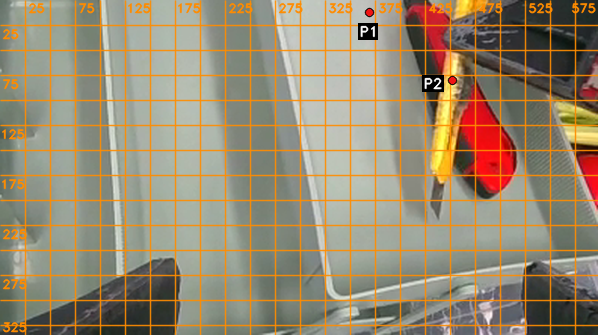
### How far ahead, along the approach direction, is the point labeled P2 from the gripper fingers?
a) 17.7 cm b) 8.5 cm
a

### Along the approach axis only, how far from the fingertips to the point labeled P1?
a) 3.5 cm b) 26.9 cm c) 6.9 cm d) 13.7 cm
b

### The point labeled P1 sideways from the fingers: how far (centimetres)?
right by 0.9 cm

